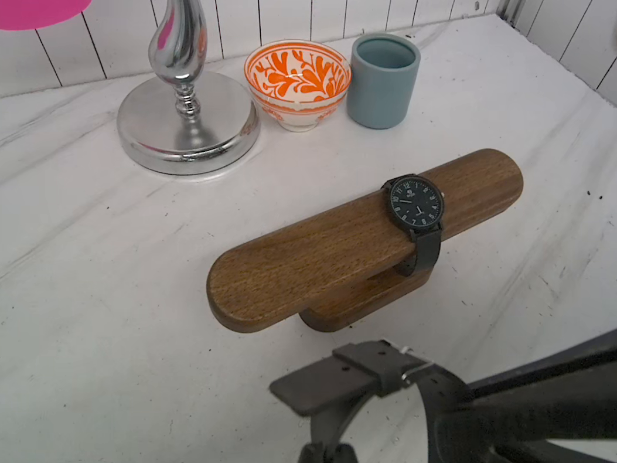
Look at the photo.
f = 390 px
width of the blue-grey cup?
66mm

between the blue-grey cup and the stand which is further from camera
The blue-grey cup

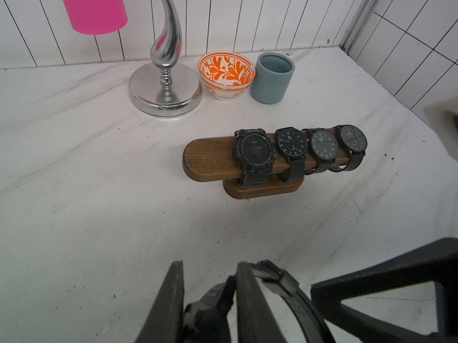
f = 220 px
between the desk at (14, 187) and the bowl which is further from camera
The bowl

